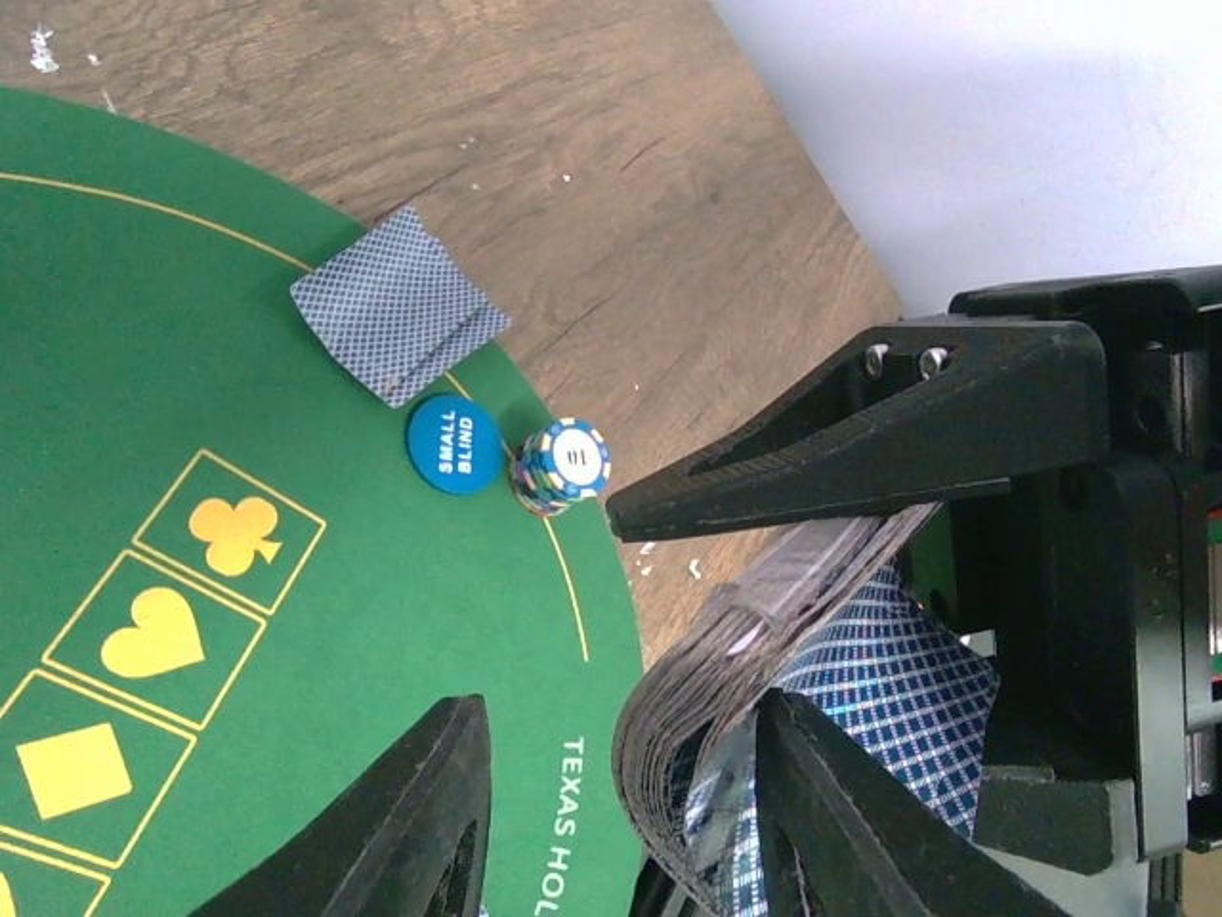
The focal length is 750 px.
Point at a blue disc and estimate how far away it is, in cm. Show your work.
Position in the image: (455, 453)
Endpoints: (438, 395), (470, 493)
Size in the image = sqrt((470 - 438)^2 + (493 - 395)^2) = 103 px
Actual size: about 4.9 cm
Depth = focal length * actual size / size in the image = 750 * 4.9 / 103 = 35.7 cm
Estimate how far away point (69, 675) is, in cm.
24.4
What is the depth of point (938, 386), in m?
0.117
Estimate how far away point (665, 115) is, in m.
0.540
